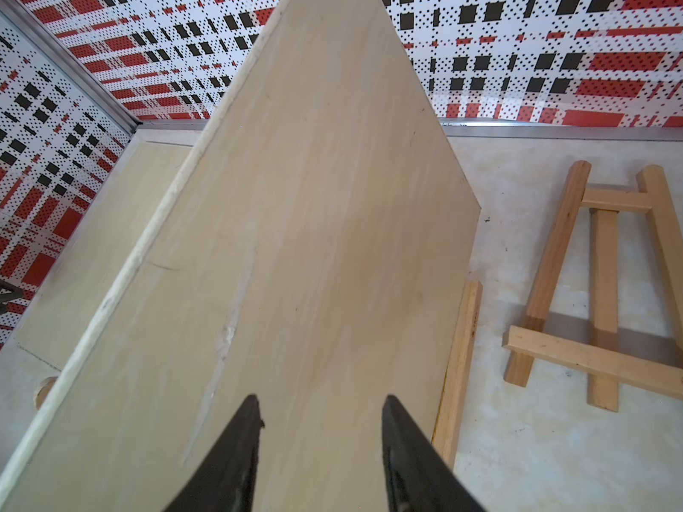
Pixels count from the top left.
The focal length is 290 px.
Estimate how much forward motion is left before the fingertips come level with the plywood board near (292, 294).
~6.6 cm
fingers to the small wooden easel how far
~34.3 cm
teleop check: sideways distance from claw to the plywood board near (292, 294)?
Left: 1.4 cm
